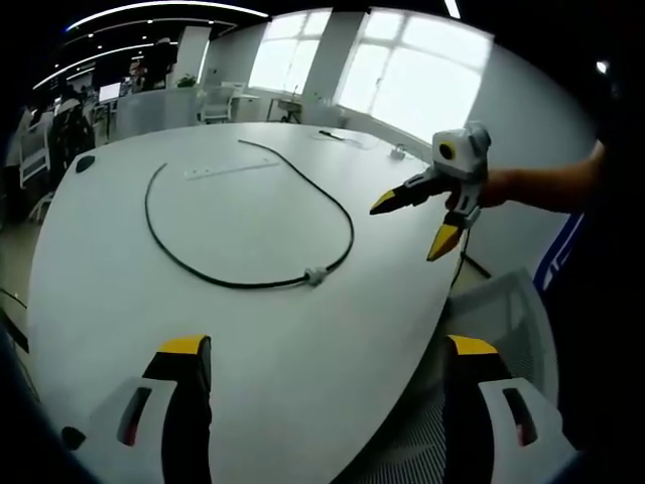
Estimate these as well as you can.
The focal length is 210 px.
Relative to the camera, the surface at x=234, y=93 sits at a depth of 251.5 cm.
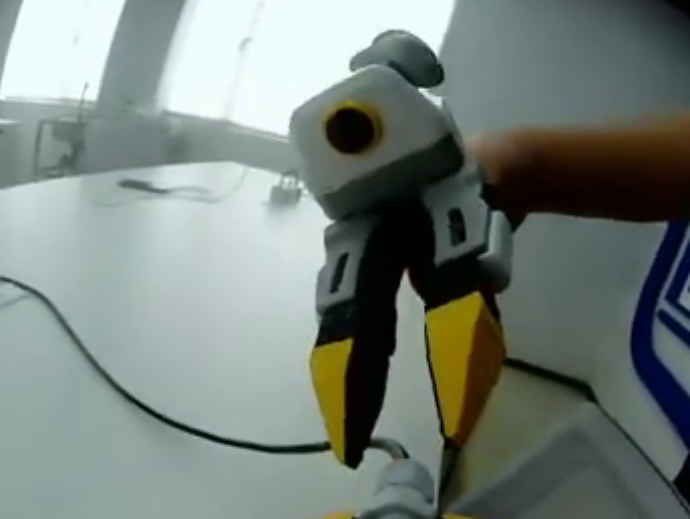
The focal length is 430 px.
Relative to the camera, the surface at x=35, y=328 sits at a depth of 41.3 cm.
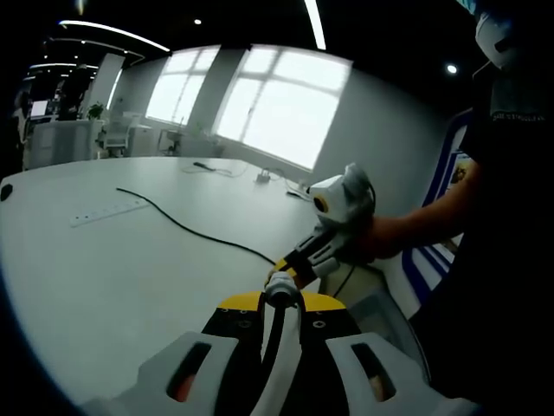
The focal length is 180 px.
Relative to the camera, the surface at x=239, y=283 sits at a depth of 37.6 cm.
